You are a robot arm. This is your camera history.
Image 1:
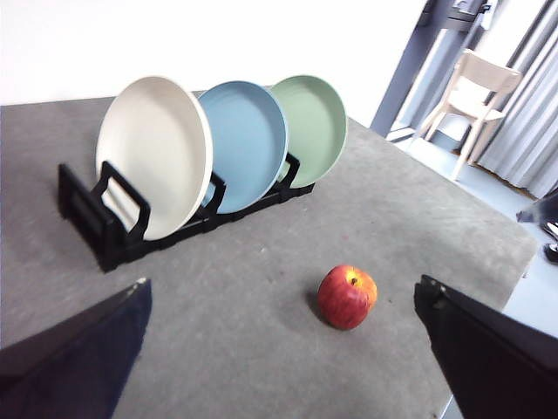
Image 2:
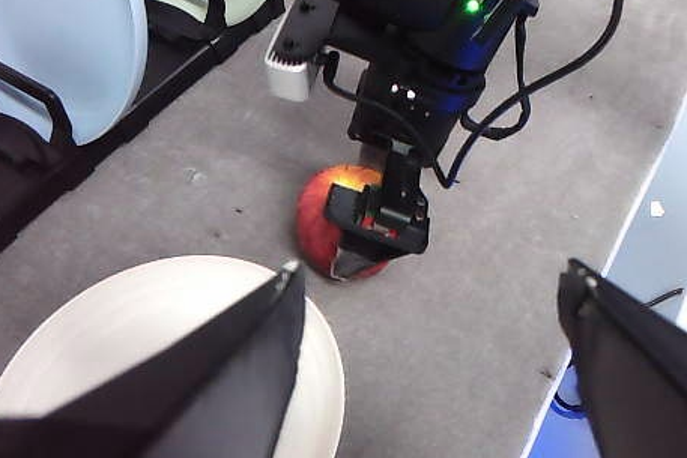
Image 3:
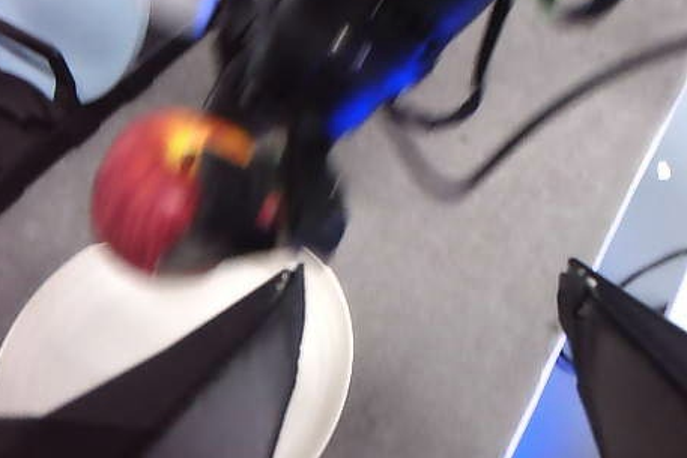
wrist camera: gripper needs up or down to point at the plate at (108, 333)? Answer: down
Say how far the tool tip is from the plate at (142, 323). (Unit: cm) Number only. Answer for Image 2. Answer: 36.5
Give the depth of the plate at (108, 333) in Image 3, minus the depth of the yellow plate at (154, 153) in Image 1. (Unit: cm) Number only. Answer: -11.1
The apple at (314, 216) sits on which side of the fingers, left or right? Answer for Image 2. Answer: left
